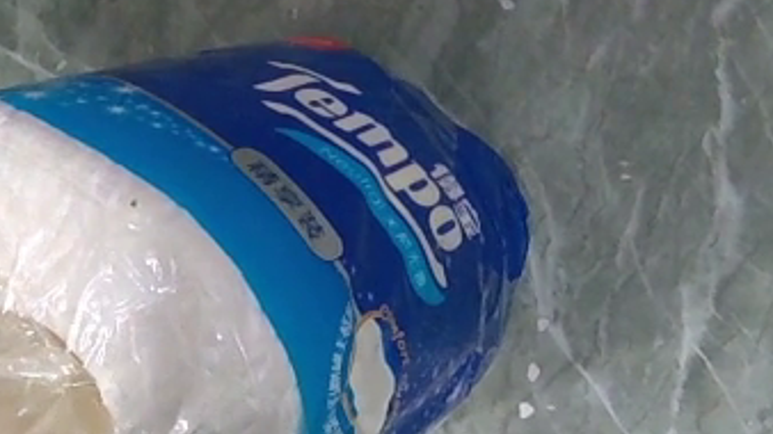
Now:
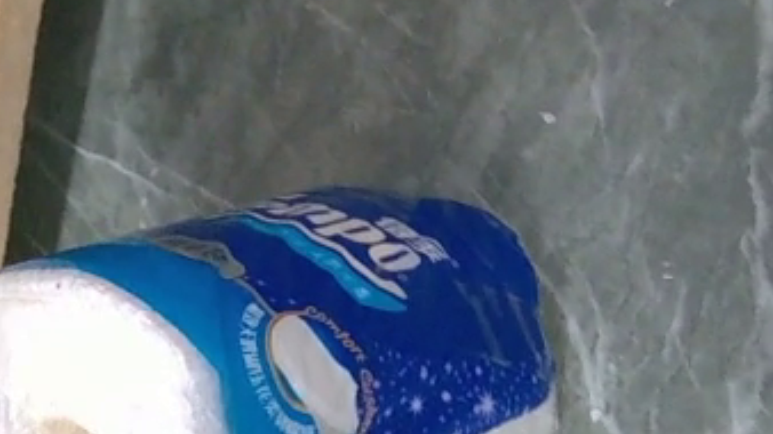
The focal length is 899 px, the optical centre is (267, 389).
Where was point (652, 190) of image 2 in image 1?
[614, 84]
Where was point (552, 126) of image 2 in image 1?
[510, 14]
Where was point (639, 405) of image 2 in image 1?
[588, 313]
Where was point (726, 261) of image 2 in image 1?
[687, 160]
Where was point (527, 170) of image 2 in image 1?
[481, 62]
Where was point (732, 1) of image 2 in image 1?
out of view
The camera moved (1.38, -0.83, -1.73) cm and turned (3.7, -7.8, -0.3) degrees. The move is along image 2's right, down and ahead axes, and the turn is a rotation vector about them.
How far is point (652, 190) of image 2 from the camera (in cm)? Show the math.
Match in image 1: (614, 84)
Lens distortion: small
Corrected for the turn = (614, 84) rotated by (-3.7, 7.8, 0.3) degrees = (756, 132)
Parallax in x = 756 - 652 = 104 px
Pixels from centre = 756 - 267 = 489 px
Depth = (focal length * move right - pixels from centre * move ahead) / parallax = (899 * 1.38 - 489 * (-1.73)) / 104 = (1240.62 - (-845.97)) / 104 = 2086.59 / 104 = 20.1 cm
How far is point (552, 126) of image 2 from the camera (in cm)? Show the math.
Match in image 1: (510, 14)
Lens distortion: small
Corrected for the turn = (510, 14) rotated by (-3.7, 7.8, 0.3) degrees = (641, 66)
Parallax in x = 641 - 552 = 89 px
Pixels from centre = 641 - 267 = 374 px
Depth = (focal length * move right - pixels from centre * move ahead) / parallax = (899 * 1.38 - 374 * (-1.73)) / 89 = (1240.62 - (-647.02)) / 89 = 1887.64 / 89 = 21.2 cm
